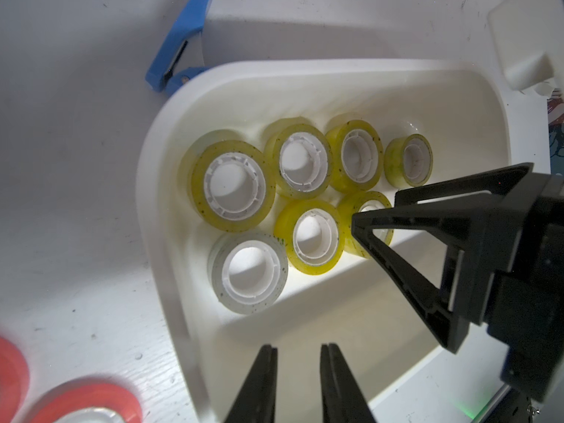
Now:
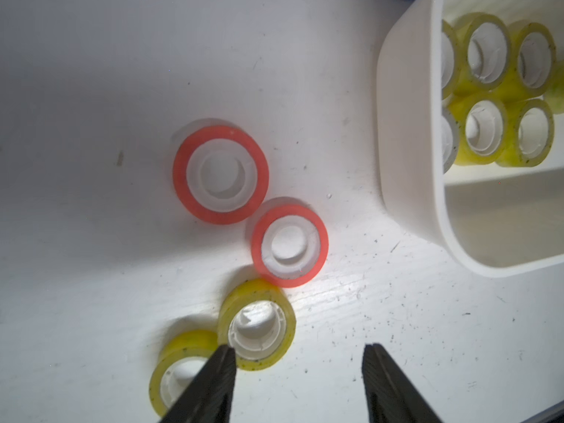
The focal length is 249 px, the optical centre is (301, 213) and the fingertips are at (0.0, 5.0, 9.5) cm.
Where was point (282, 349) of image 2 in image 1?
out of view
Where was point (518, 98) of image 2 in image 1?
[350, 194]
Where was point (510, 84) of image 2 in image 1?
[338, 184]
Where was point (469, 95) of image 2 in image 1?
[294, 206]
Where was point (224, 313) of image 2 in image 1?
out of view
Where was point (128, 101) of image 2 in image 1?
out of view
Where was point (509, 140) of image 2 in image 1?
[346, 240]
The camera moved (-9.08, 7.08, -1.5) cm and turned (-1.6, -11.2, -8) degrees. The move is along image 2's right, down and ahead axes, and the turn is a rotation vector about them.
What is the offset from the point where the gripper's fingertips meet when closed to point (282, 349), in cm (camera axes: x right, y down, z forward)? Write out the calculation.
Match in image 1: out of view, so can't triangulate
Depth by eye: about 15.6 cm
Right of the camera: about -1.2 cm
Down from the camera: about 8.0 cm
Offset = (right, down, depth) - fingertips = (-1.2, 8.0, 15.6) - (0.0, 5.0, 9.5) = (-1.2, 3.0, 6.1) cm
Between the fingers? no
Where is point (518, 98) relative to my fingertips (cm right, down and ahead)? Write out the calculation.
Match in image 1: (350, 194)
Lens distortion: small
Corrected for the turn = (350, 194) rotated by (1.6, 11.2, 8) degrees = (406, 197)
Parallax in x = 406 - 518 = -112 px
Pixels from centre = 406 - 301 = 105 px
Depth = (focal length * move right - pixels from centre * move ahead) / parallax = (249 * (-9.08) - 105 * (-1.5)) / (-112) = (-2260.92 - (-157.5)) / (-112) = -2103.42 / (-112) = 18.8 cm
Right of the camera: about 16.5 cm
Down from the camera: about -8.2 cm
Offset = (right, down, depth) - fingertips = (16.5, -8.2, 18.8) - (0.0, 5.0, 9.5) = (16.5, -13.2, 9.3) cm
Between the fingers? no
